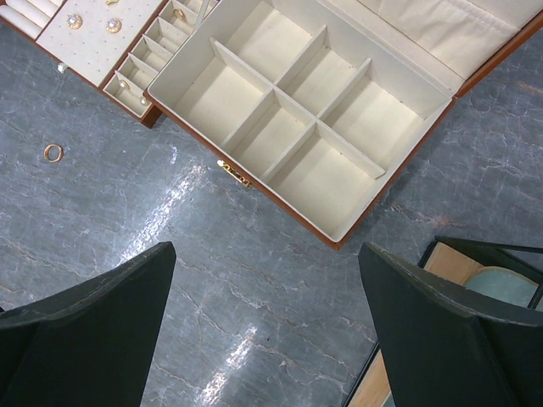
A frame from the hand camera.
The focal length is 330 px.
| the point at (256, 350) camera depth | 343 millimetres |
| the point at (209, 78) camera depth | 358 millimetres |
| the point at (305, 283) camera depth | 345 millimetres |
| the point at (467, 32) camera depth | 261 millimetres |
| the point at (170, 110) camera depth | 301 millimetres |
| the point at (123, 230) camera depth | 359 millimetres |
| the point at (105, 309) camera range | 88 millimetres |
